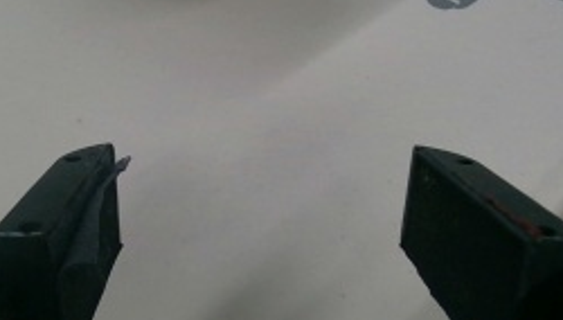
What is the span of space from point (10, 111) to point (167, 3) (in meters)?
0.073

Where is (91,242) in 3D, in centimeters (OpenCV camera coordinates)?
(-3.0, 1.3, 7.5)

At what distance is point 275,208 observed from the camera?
0.153 meters

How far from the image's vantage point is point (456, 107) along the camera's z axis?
17.6cm

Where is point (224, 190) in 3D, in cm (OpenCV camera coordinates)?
(-1.9, 1.0, 15.4)

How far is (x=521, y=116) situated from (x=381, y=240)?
68 millimetres

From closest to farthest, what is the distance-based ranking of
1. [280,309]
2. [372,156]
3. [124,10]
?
[280,309] → [372,156] → [124,10]

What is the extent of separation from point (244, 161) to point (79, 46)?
0.079 metres

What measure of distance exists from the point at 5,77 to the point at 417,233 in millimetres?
150

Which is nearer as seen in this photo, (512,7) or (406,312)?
(406,312)

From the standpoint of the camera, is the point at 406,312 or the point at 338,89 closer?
the point at 406,312

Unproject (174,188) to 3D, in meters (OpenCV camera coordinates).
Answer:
(-0.034, 0.009, 0.153)

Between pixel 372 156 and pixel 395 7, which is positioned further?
pixel 395 7

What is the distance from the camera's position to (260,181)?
6.16 inches

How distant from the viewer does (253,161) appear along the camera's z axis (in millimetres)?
160

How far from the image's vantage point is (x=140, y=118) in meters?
0.163

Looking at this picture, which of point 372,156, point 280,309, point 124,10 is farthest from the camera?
point 124,10

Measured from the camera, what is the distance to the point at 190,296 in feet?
0.452

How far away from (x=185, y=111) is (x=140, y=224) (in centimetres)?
4.3

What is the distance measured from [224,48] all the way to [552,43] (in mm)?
120

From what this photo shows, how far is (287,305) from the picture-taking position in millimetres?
139

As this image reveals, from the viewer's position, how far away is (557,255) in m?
0.073

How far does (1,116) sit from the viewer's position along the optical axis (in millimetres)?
159
